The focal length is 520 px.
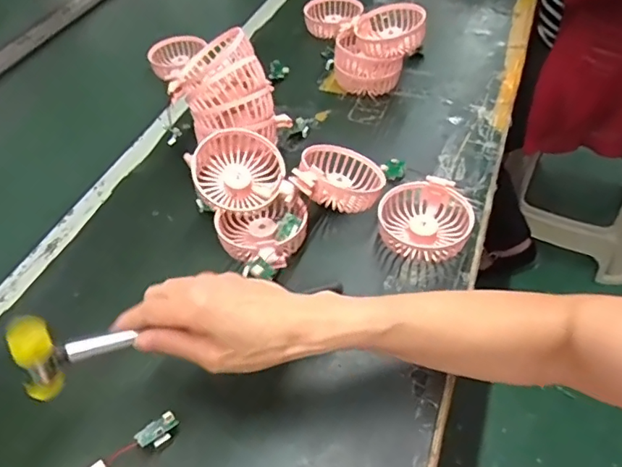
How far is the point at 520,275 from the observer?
1.279 meters

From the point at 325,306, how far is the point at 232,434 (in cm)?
12.6

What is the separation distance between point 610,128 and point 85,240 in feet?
3.139

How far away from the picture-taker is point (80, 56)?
137.6 centimetres

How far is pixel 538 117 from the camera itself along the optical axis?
1.051 m

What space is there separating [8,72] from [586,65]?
1.224 m

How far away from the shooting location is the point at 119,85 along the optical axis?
1492 mm

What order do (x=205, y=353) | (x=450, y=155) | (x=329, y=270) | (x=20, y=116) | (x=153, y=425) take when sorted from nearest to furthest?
(x=205, y=353), (x=153, y=425), (x=329, y=270), (x=450, y=155), (x=20, y=116)

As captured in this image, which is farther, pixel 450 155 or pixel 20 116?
pixel 20 116

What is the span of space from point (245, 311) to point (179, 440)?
124 mm

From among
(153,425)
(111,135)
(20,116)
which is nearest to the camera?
(153,425)

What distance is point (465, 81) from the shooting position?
2.333ft

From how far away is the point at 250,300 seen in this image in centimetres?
35.5

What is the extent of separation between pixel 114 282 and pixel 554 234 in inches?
42.68

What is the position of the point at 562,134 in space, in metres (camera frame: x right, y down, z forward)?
(0.499, -0.197, 1.050)

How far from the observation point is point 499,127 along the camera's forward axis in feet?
2.123

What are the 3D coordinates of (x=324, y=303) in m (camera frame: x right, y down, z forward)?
(0.010, 0.049, 0.366)

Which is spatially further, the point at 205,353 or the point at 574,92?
the point at 574,92

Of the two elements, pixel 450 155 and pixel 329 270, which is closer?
pixel 329 270

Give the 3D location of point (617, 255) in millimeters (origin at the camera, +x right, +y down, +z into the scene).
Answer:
(715, 51, 1233)

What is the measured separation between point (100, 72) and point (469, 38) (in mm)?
1044

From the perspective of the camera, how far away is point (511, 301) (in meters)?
0.387

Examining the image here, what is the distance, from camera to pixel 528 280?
4.184 ft
